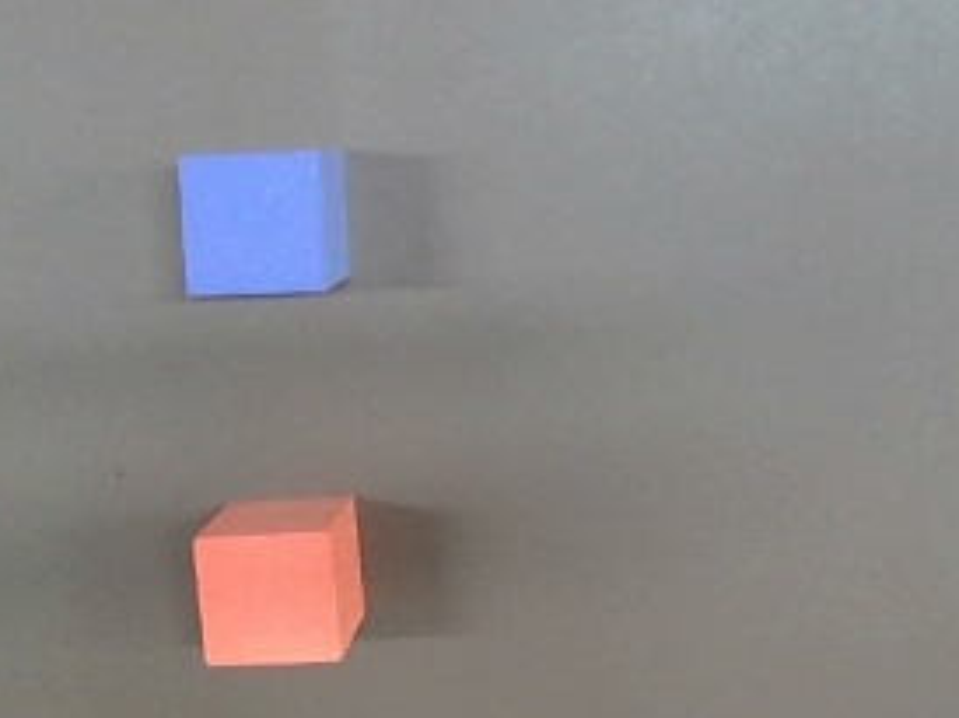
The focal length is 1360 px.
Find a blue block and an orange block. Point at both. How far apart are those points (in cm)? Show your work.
Blue block: at (260, 215), depth ≈ 57.1 cm
Orange block: at (278, 565), depth ≈ 59.7 cm
Offset across the image ≈ 15.2 cm
Depth offset = 59.7 − 57.1 = 2.6 cm
Distance = √(offset across the image² + depth offset²) = √(15.2² + 2.6²) = 15.4 cm
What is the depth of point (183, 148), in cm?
63.1
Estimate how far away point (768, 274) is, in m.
0.627
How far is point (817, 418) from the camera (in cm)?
63.6
